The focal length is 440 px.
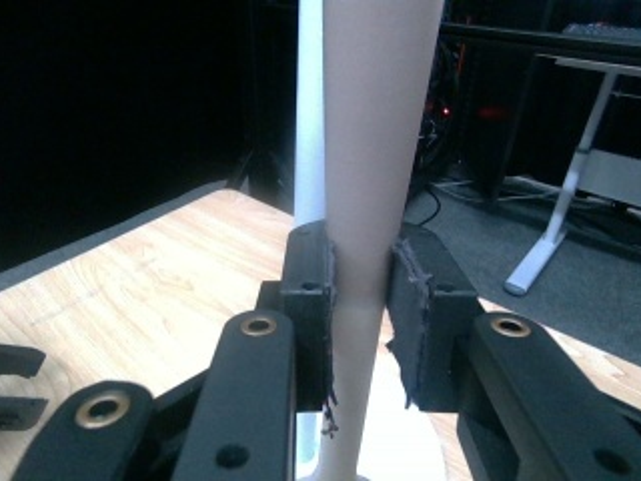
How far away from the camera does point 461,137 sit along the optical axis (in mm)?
2078

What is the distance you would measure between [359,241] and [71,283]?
508mm

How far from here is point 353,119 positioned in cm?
7.4

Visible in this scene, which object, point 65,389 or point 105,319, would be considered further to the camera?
point 105,319

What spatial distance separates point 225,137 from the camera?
5.606ft

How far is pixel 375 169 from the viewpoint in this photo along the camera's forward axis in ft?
0.26

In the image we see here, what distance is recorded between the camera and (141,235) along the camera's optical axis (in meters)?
0.58

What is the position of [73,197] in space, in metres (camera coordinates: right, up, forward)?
(-0.773, 0.135, 1.345)

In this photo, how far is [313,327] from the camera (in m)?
0.08

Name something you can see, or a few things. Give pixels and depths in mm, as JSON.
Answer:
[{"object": "handle", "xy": [373, 151], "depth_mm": 77}]

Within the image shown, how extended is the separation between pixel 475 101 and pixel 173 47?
4.194 ft

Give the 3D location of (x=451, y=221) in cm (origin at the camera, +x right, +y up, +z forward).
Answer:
(54.4, 7.9, 181.7)

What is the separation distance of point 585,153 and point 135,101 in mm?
1472

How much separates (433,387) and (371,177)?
1.58 inches

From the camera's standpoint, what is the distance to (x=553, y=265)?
1.57 meters

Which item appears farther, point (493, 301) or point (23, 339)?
point (493, 301)

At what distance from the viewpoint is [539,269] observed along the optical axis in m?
1.48

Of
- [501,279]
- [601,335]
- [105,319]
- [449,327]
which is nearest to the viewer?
[449,327]
